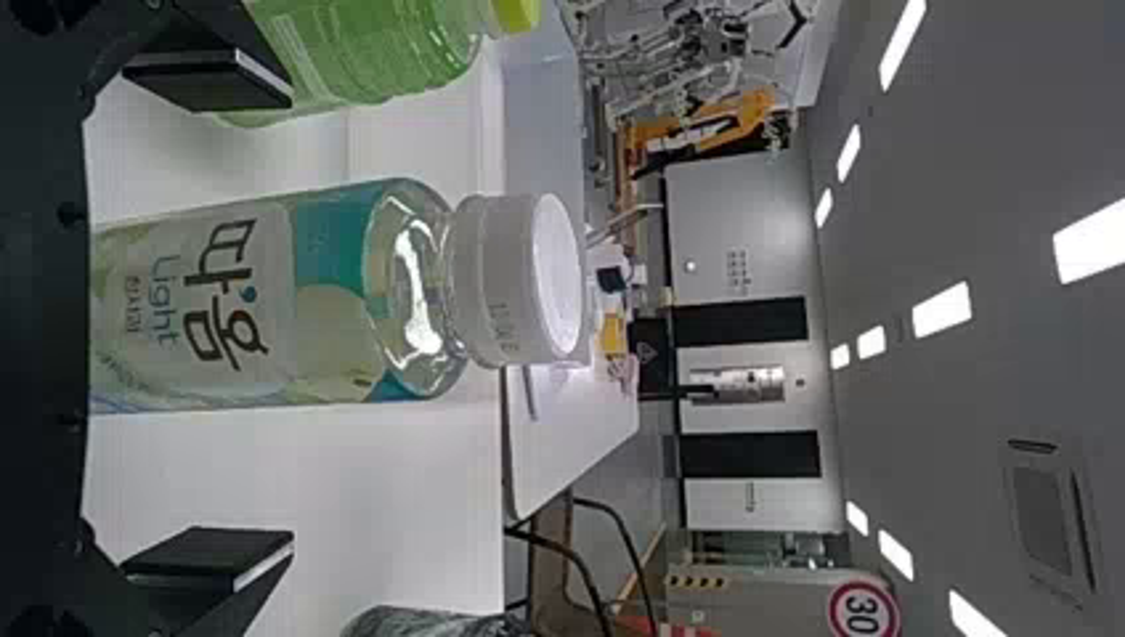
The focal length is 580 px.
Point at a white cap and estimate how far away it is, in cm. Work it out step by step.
Pixel: (518, 282)
Edge pixels: (512, 198), (521, 362)
Size in pixels = sqrt((521 - 512)**2 + (362 - 198)**2) = 164 px
Physical size ~ 4.0 cm
Depth = focal length * physical size / size in pixels = 580 * 4.0 / 164 = 14.1 cm
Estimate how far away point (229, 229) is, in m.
0.133
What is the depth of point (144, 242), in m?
0.137
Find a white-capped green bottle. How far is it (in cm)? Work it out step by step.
Pixel: (322, 298)
Edge pixels: (330, 191), (339, 401)
Size in pixels = sqrt((339 - 330)**2 + (401 - 191)**2) = 210 px
Physical size ~ 4.9 cm
Depth = focal length * physical size / size in pixels = 580 * 4.9 / 210 = 13.5 cm
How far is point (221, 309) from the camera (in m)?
0.129
